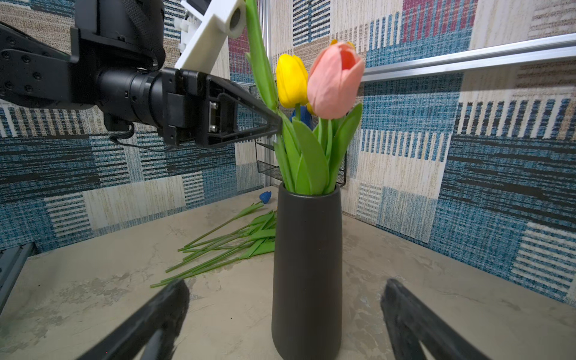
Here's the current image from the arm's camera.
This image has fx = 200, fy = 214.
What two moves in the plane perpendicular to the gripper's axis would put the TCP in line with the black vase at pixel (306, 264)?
2.5 centimetres right / 8.8 centimetres down.
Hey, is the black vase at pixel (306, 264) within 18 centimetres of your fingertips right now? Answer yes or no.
Yes.
